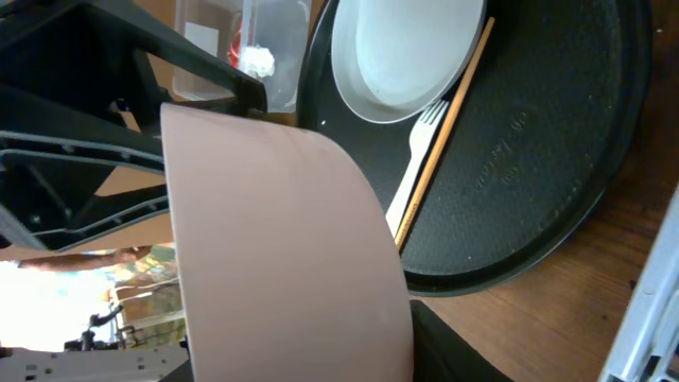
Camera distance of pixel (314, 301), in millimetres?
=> Somewhere near 66 mm.
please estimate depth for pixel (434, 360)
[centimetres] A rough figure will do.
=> Depth: 7 cm.
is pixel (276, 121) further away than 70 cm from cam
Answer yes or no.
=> no
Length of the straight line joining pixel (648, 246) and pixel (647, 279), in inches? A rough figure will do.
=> roughly 4 in
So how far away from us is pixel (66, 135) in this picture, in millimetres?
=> Maybe 104 mm.
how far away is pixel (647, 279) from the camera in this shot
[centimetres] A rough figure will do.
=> Close to 13 cm.
